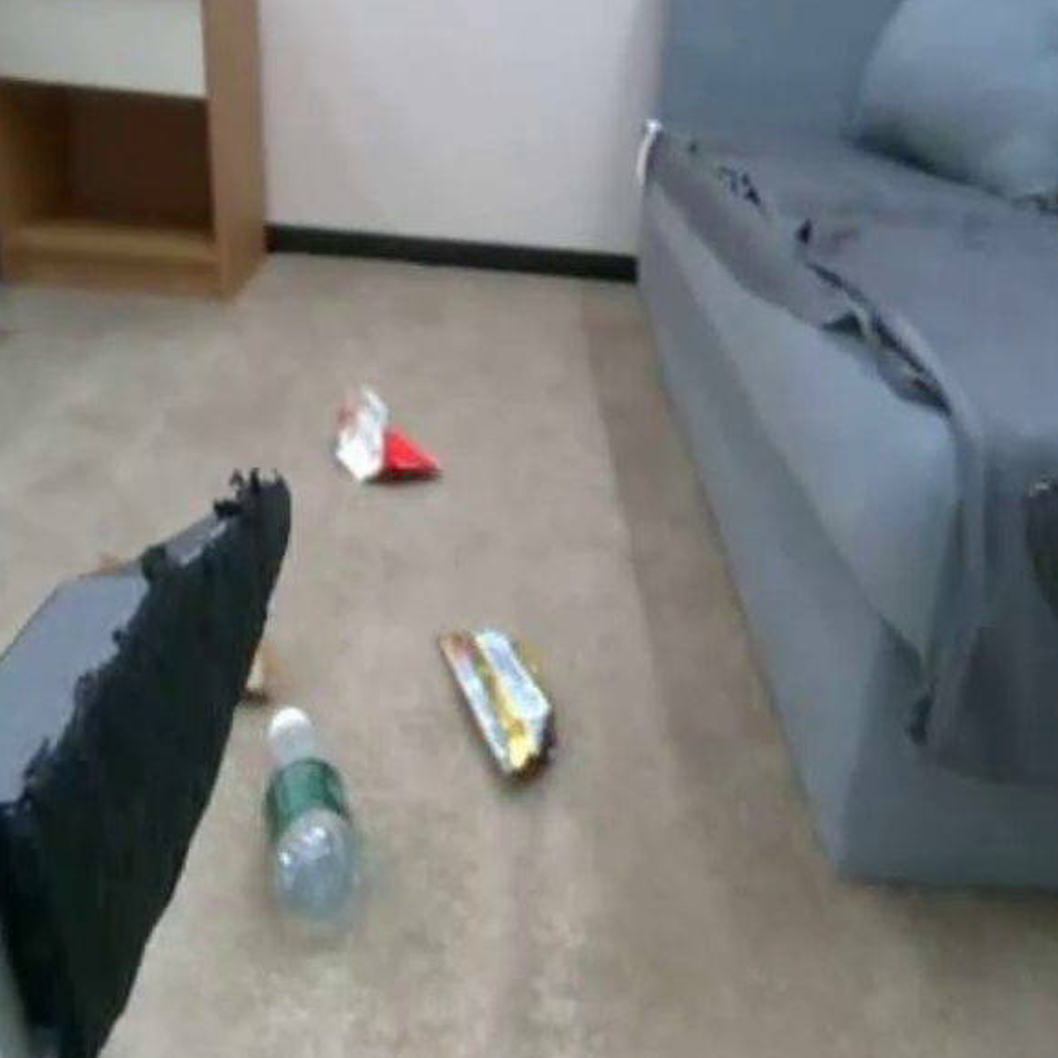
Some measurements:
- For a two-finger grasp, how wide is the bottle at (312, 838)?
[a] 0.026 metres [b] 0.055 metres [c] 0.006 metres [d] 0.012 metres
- [b]
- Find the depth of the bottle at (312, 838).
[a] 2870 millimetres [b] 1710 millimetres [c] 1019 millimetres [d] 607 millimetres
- [d]
